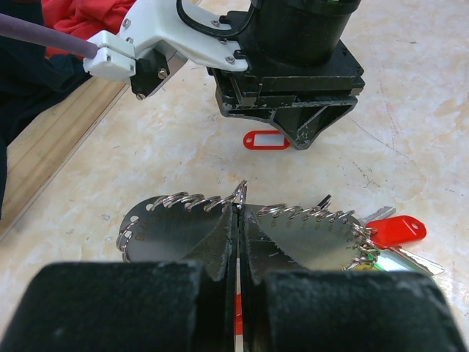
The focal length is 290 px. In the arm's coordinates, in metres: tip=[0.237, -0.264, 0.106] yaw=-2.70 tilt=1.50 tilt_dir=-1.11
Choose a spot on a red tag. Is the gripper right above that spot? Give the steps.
Red tag: at (256, 139)
Spot straight below the gripper: (269, 269)
Gap right in the picture ≈ -0.005 m
Gap up in the picture ≈ 0.128 m
Picture right, in the arm's axes = (cos(yaw), sin(yaw)) = (cos(-2.70), sin(-2.70)) = (-0.904, -0.427)
Picture up, in the arm's axes = (-sin(yaw), cos(yaw)) = (0.427, -0.904)
Move = gap right × picture right + gap up × picture up = -0.005 × (-0.904, -0.427) + 0.128 × (0.427, -0.904) = (0.059, -0.114) m
Goal = tip + move = (0.237, -0.264) + (0.059, -0.114) = (0.296, -0.378) m
Distance to move = √(0.059² + (-0.114)²) = 0.128 m
Lined up (within 0.02 m)? 0.128 ≥ 0.02, so no
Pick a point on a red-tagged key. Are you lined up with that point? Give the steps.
Red-tagged key: at (399, 230)
Spot straight below the gripper: (269, 269)
Gap right in the picture ≈ 0.098 m
Gap up in the picture ≈ 0.019 m
Picture right, in the arm's axes = (cos(yaw), sin(yaw)) = (cos(-2.70), sin(-2.70)) = (-0.904, -0.427)
Picture up, in the arm's axes = (-sin(yaw), cos(yaw)) = (0.427, -0.904)
Move = gap right × picture right + gap up × picture up = 0.098 × (-0.904, -0.427) + 0.019 × (0.427, -0.904) = (-0.080, -0.059) m
Goal = tip + move = (0.237, -0.264) + (-0.080, -0.059) = (0.157, -0.323) m
Distance to move = √((-0.080)² + (-0.059)²) = 0.099 m
Lined up (within 0.02 m)? 0.099 ≥ 0.02, so no
